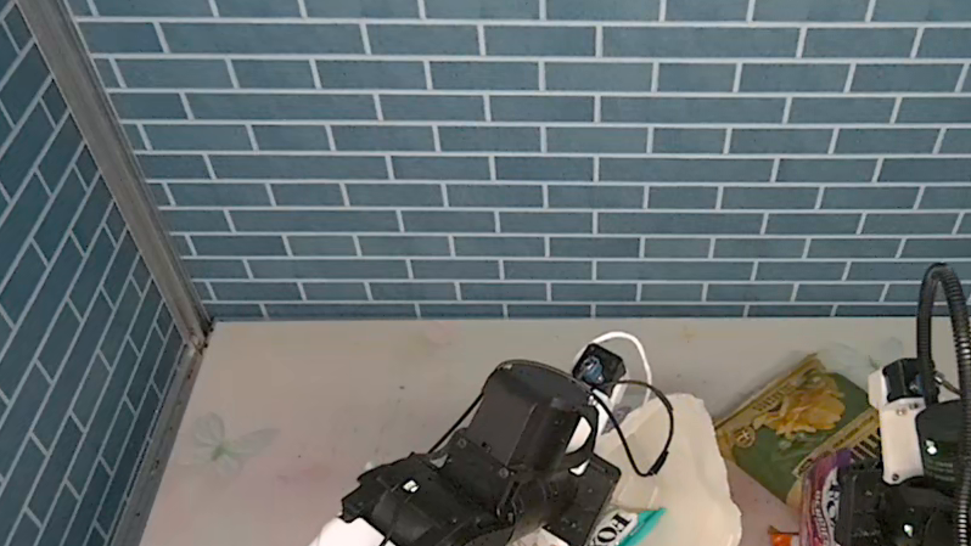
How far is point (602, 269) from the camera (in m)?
1.213
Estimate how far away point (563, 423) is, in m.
0.581
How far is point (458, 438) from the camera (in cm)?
58.2
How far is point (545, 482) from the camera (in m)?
0.639
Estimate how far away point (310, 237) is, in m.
1.154
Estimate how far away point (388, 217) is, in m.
1.142
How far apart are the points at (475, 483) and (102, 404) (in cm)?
68.0
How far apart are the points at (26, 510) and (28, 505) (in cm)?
0.6
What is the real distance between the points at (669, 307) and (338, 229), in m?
0.453
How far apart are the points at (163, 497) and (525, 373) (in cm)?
68.2
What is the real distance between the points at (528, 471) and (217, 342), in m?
0.803
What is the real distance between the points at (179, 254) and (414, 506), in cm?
82.1
